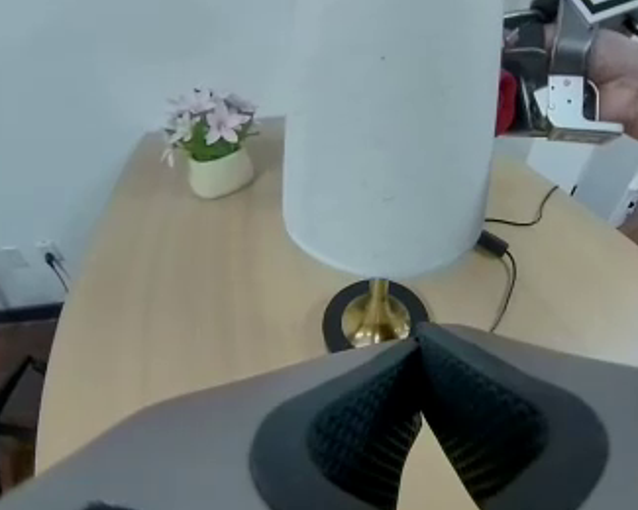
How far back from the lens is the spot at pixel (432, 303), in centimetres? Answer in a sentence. The depth is 40.3 centimeters.
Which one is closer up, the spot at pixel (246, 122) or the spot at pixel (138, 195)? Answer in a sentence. It looks like the spot at pixel (246, 122) is nearer.
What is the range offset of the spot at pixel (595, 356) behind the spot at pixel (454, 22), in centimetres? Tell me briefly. 20.3 centimeters, approximately.
